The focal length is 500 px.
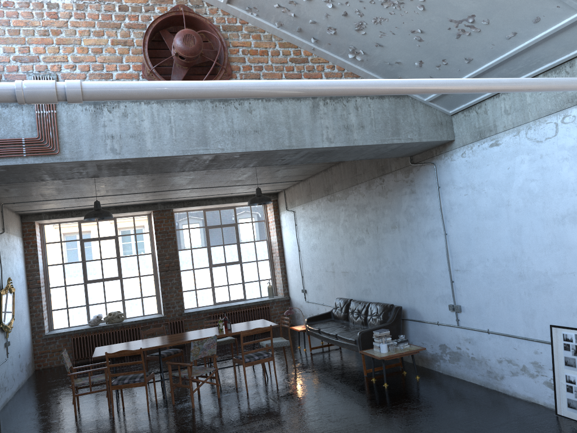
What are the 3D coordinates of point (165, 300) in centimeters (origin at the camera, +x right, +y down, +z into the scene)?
(-334, 229, 1356)

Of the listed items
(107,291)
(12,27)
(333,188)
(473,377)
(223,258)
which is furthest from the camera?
(223,258)

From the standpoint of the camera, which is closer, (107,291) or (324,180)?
(324,180)

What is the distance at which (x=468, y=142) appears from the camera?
6.70 m

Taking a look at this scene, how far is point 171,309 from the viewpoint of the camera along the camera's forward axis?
44.6 ft

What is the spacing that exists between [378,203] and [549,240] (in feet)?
12.5

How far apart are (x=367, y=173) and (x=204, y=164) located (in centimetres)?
395

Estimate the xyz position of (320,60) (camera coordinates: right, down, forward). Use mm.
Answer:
(424, -2047, 6541)

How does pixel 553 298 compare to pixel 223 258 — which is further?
pixel 223 258

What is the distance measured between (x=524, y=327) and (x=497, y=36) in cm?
340

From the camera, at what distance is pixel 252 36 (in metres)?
6.27

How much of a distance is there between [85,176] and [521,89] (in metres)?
5.05

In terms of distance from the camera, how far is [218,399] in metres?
7.86

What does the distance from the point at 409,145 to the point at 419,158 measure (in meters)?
0.91

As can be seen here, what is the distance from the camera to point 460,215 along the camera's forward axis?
702 centimetres

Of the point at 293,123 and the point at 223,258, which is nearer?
the point at 293,123

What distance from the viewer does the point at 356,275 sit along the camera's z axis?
33.7 ft

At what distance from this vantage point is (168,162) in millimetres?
6023

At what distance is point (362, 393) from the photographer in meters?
7.23

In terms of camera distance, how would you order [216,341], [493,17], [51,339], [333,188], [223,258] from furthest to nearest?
[223,258]
[51,339]
[333,188]
[216,341]
[493,17]

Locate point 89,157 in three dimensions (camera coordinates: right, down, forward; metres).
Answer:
(-2.16, -0.64, 5.42)

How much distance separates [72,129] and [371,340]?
5506mm

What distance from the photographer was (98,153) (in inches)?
215
